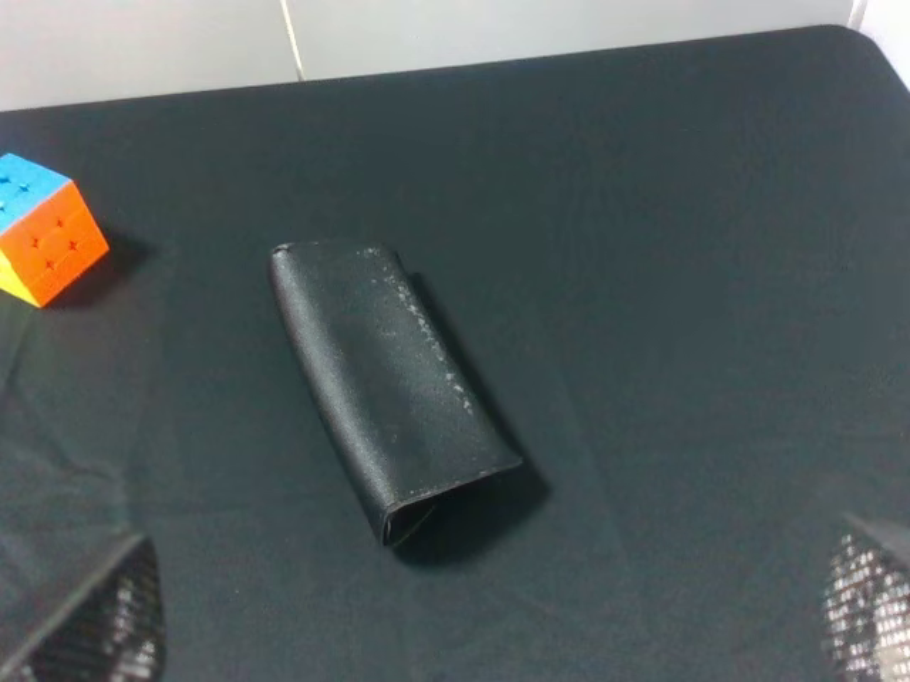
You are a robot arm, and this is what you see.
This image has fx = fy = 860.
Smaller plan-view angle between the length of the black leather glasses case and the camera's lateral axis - 65°
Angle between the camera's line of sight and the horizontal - 48°
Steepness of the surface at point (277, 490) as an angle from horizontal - 0°
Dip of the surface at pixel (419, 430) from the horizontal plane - 14°
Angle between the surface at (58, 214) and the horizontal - 89°
